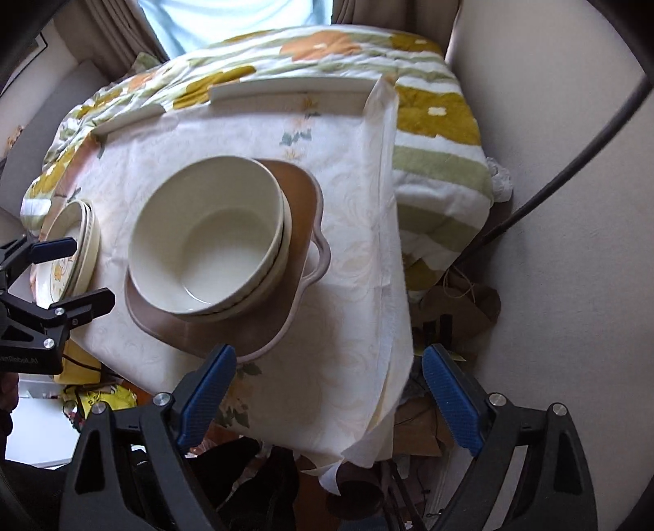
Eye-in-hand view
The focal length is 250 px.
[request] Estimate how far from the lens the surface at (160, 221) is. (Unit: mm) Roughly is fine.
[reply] 141 mm
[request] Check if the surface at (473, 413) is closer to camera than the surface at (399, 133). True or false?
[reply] True
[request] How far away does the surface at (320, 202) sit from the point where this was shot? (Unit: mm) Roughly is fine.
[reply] 153 mm
